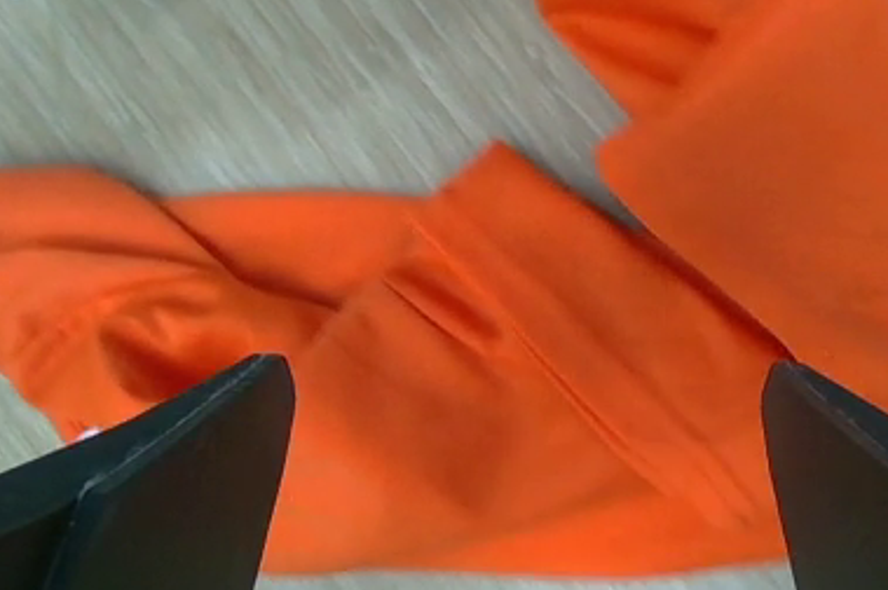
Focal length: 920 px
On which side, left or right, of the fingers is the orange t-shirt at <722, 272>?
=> Right.
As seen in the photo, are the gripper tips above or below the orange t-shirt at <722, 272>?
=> Below.
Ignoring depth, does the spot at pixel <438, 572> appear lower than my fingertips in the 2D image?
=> Yes.
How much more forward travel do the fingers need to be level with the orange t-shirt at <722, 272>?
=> 100 millimetres.
